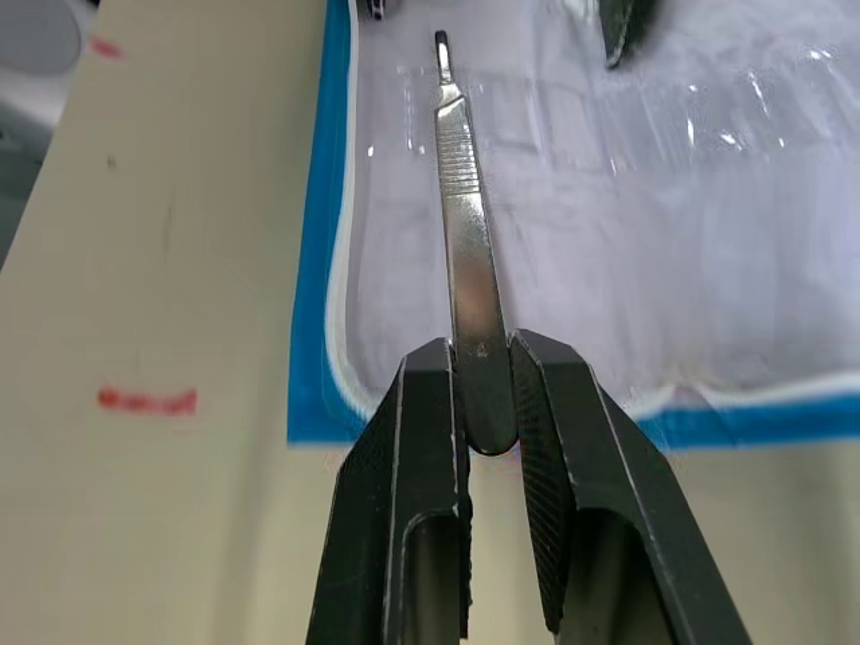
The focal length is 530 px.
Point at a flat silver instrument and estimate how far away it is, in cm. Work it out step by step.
Location: (464, 229)
Edge pixels: (445, 245), (490, 240)
Apparent size = √((490 - 445)² + (245 - 240)²) = 45 px
Physical size ≈ 1.0 cm
Depth = focal length × physical size / apparent size = 530 × 1.0 / 45 = 11.8 cm
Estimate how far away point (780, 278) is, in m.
0.15
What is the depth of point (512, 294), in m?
0.14
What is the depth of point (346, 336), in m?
0.13
